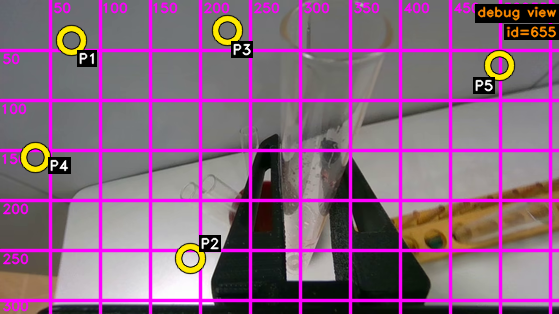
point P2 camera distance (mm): 393
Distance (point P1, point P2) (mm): 294
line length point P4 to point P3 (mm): 302
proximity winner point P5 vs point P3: point P3
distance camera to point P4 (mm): 358
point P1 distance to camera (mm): 245
